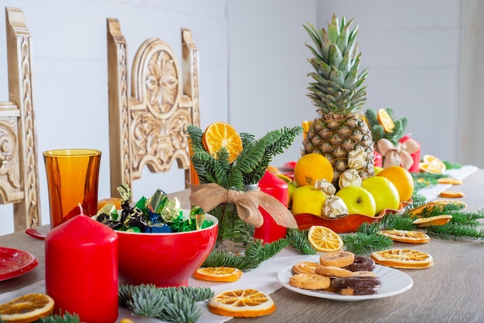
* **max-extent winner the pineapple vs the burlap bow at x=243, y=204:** The pineapple
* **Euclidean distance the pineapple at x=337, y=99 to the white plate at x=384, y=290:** 0.69 metres
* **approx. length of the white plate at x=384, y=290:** 0.17 metres
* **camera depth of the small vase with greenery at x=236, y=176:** 1.29 metres
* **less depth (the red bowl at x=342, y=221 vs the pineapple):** The red bowl
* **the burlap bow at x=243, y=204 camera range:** 1.27 metres
